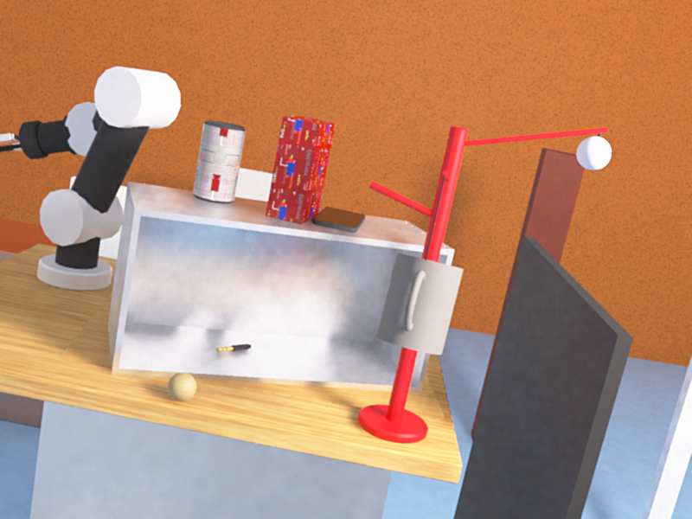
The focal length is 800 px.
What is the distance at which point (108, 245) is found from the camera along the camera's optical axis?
1.920 m

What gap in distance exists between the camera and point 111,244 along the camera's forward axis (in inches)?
75.55

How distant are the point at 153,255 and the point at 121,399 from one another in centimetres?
31.0

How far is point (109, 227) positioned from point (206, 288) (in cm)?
27.4

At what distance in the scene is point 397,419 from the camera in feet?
3.783

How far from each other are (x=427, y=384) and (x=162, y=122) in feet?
2.177

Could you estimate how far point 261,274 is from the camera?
1399 mm

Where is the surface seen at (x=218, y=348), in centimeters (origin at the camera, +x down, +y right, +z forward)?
(14.3, -20.5, 129.2)

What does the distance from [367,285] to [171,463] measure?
2.892 feet

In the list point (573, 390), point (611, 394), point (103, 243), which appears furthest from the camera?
point (103, 243)

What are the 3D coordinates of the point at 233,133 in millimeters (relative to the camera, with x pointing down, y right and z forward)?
(-194, -174, 1237)

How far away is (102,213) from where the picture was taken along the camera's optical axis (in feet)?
4.884

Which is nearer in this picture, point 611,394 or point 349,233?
point 611,394

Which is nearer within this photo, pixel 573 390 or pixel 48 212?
pixel 573 390

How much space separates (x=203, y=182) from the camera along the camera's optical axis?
4.107ft

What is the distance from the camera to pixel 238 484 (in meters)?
2.041

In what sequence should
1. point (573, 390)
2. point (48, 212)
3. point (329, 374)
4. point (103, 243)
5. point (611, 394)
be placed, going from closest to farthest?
point (611, 394)
point (573, 390)
point (329, 374)
point (48, 212)
point (103, 243)

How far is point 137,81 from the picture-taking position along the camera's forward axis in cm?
135.7

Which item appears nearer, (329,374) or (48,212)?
(329,374)

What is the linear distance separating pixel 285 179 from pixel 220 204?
0.117 meters

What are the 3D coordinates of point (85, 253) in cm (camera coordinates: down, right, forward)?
(-1.2, -48.6, 149.6)

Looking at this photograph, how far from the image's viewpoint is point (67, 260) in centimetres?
149.2

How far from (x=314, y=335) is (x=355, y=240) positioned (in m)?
0.305
